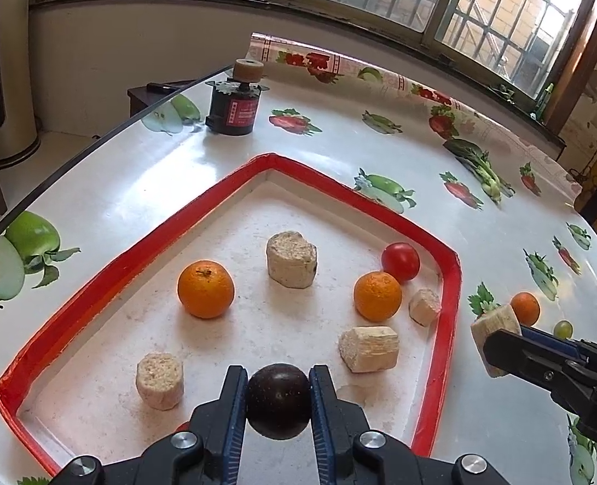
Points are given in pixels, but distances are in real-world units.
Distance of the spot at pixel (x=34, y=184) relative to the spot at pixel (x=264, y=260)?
165.8 cm.
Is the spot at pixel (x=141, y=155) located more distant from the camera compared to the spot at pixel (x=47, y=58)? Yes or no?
No.
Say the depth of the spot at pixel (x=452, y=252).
28.6 cm.
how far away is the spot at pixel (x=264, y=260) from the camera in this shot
25.0 cm.
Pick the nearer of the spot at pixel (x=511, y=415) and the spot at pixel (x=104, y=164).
The spot at pixel (x=511, y=415).
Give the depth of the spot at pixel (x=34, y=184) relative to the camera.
127.3 cm.
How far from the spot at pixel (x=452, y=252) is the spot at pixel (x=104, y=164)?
32.7 cm.
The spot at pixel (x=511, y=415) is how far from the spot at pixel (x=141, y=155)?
41.3 cm.
